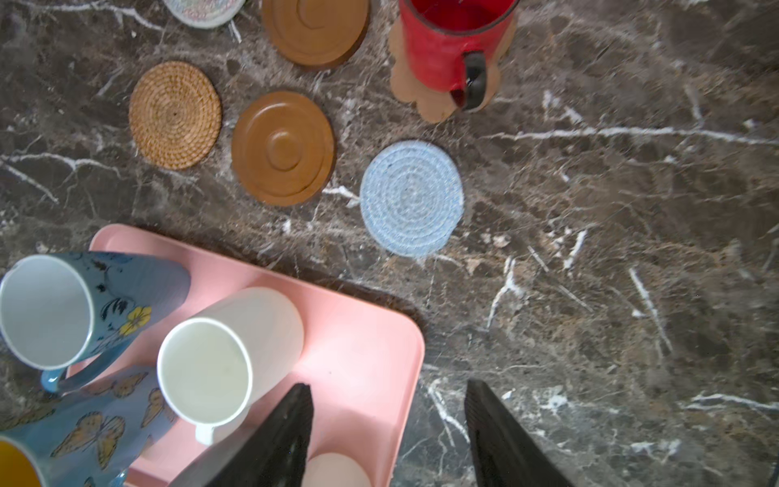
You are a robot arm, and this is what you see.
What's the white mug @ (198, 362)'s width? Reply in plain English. The real width of the white mug @ (198, 362) is roughly 80 mm.
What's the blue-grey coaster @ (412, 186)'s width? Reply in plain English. The real width of the blue-grey coaster @ (412, 186) is roughly 103 mm.
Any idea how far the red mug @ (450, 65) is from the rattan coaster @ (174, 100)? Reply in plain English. The distance of the red mug @ (450, 65) from the rattan coaster @ (174, 100) is about 291 mm.
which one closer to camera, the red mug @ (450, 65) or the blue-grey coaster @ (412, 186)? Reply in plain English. The red mug @ (450, 65) and the blue-grey coaster @ (412, 186) differ in depth, and the closer of them is the red mug.
